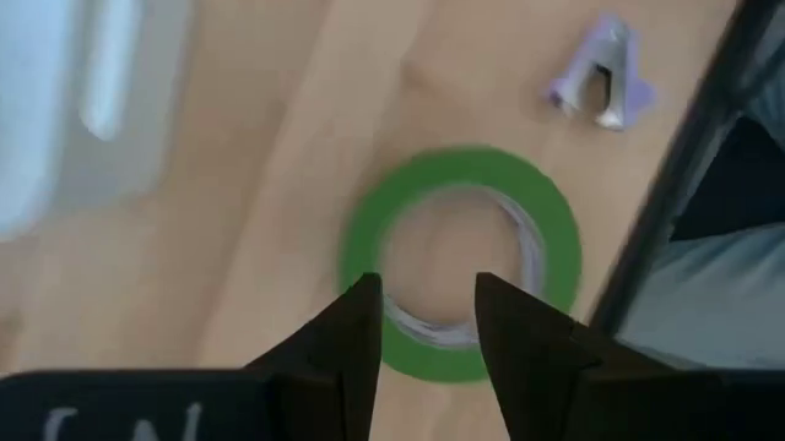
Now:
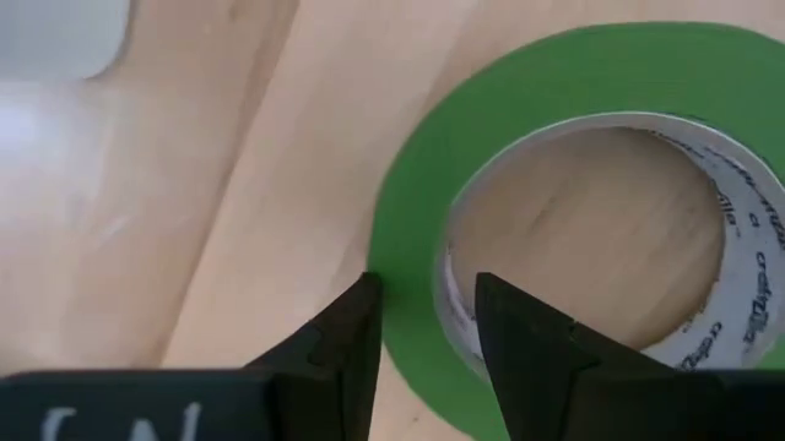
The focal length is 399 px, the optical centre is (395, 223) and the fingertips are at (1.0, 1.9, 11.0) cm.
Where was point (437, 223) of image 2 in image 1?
[374, 258]
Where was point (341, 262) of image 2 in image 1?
[314, 292]
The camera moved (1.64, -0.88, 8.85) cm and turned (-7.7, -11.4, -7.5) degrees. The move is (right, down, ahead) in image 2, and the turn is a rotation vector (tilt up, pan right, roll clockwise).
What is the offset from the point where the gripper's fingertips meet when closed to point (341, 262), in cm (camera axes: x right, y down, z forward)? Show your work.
In image 1: (314, 292)
Lens distortion: small
Without the rotation = (314, 292) rotated by (7.7, 11.4, 7.5) degrees = (390, 231)
Shift in x = 390 − 341 = 49 px
Pixels from centre = 390 − 395 = -5 px
Depth = (focal length × move right − pixels from centre × move ahead) / shift = (399 × 1.64 − (-5) × 8.85) / 49 = (654.36 − (-44.25)) / 49 = 698.61 / 49 = 14.3 cm
Right of the camera = (x − centre x) × depth / focal length = (341 − 395) × 14.3 / 399 = -1.9 cm
Down from the camera = (y − centre y) × depth / focal length = (262 − 223) × 14.3 / 399 = 1.4 cm
From the fingertips = (right, down, depth) − fingertips = (-1.9, 1.4, 14.3) − (1.0, 1.9, 11.0) = (-2.9, -0.5, 3.3) cm
If I closed now, would that point be between the fingertips? no
